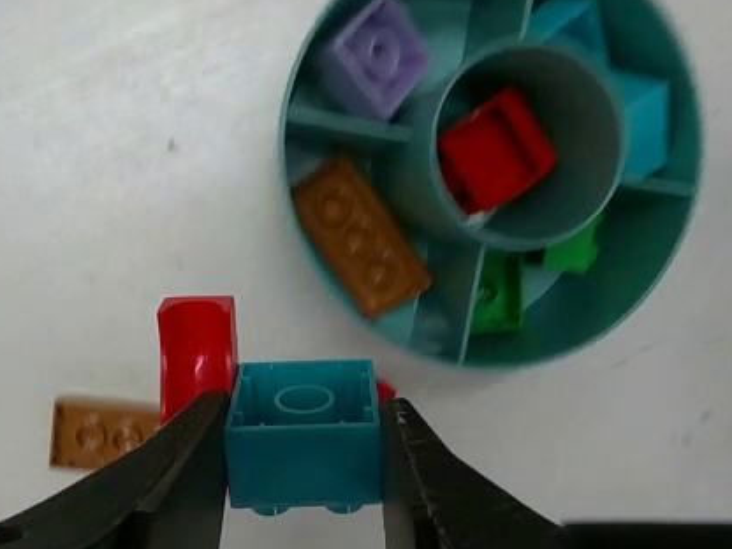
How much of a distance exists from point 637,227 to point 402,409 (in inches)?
6.98

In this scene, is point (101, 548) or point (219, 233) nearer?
point (101, 548)

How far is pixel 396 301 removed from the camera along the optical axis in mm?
287

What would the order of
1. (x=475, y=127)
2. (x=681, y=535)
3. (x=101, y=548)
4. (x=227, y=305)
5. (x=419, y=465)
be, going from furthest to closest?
(x=475, y=127), (x=227, y=305), (x=419, y=465), (x=101, y=548), (x=681, y=535)

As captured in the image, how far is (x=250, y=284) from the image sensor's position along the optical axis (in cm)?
32.0

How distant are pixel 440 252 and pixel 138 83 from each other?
15.3cm

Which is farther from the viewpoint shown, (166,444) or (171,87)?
(171,87)

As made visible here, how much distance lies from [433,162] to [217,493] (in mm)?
122

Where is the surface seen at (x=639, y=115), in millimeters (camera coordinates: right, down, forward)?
(97, -56, 254)

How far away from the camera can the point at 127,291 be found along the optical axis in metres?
0.309

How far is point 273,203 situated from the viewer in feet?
1.047

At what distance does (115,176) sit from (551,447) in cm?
24.9

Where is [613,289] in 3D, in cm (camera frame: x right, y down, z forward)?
(9.4, 0.6, 26.7)

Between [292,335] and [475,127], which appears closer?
[475,127]

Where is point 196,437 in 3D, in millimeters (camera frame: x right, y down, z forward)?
(-28, 27, 111)

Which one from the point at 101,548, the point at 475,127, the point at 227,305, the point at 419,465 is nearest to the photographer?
the point at 101,548

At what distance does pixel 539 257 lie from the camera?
0.934ft

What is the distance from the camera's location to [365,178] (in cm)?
27.8

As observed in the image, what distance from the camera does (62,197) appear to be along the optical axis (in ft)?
0.992

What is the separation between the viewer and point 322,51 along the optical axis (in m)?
0.244

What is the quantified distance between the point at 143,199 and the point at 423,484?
25.0 cm

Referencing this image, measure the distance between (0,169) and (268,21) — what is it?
0.134 m

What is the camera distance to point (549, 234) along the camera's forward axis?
21.9 centimetres
